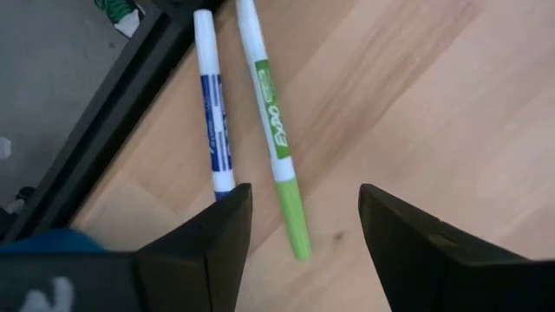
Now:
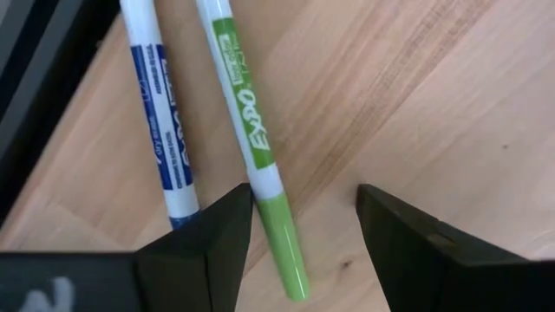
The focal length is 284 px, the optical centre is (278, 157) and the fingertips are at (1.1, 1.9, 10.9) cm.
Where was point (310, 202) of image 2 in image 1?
[314, 185]
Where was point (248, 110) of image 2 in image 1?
[274, 119]
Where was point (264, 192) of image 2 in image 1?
[281, 176]
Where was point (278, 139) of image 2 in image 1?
[293, 139]
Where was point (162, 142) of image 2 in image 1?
[215, 138]
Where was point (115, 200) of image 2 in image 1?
[177, 178]
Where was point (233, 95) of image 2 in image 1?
[265, 109]
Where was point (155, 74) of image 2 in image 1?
[215, 93]
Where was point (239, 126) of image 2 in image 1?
[268, 129]
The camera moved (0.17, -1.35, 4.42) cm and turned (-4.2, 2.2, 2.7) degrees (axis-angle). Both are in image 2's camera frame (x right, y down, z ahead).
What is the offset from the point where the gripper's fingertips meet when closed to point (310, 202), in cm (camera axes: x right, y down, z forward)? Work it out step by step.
Match in image 1: (314, 185)
Lens distortion: small
Without the rotation = (314, 185) rotated by (4.2, -2.2, -2.7) degrees = (304, 163)
Parallax in y = 163 - 202 = -39 px
Pixels from centre = 163 - 157 = 6 px
Depth = (focal length · move down - pixels from centre · move ahead) / parallax = (284 · (-1.35) - 6 · 4.42) / (-39) = (-383.4 - 26.52) / (-39) = -409.92 / (-39) = 10.5 cm
Right of the camera = (x - centre x) · depth / focal length = (310 - 278) · 10.5 / 284 = 1.2 cm
Down from the camera = (y - centre y) · depth / focal length = (202 - 157) · 10.5 / 284 = 1.7 cm
From the fingertips = (right, down, depth) - fingertips = (1.2, 1.7, 10.5) - (1.1, 1.9, 10.9) = (0.1, -0.2, -0.4) cm
Would the fingertips close on that exact spot? yes
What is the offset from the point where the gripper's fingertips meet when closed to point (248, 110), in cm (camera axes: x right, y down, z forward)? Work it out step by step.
Match in image 1: (274, 119)
Lens distortion: small
Without the rotation = (274, 119) rotated by (4.2, -2.2, -2.7) degrees = (261, 98)
Parallax in x = 261 - 248 = 13 px
Pixels from centre = 261 - 278 = -17 px
Depth = (focal length · move right - pixels from centre · move ahead) / parallax = (284 · 0.17 - (-17) · 4.42) / 13 = (48.28 - (-75.14)) / 13 = 123.42 / 13 = 9.5 cm
Right of the camera = (x - centre x) · depth / focal length = (248 - 278) · 9.5 / 284 = -1.0 cm
Down from the camera = (y - centre y) · depth / focal length = (110 - 157) · 9.5 / 284 = -1.6 cm
From the fingertips = (right, down, depth) - fingertips = (-1.0, -1.6, 9.5) - (1.1, 1.9, 10.9) = (-2.1, -3.5, -1.4) cm
Would the fingertips close on that exact spot? no
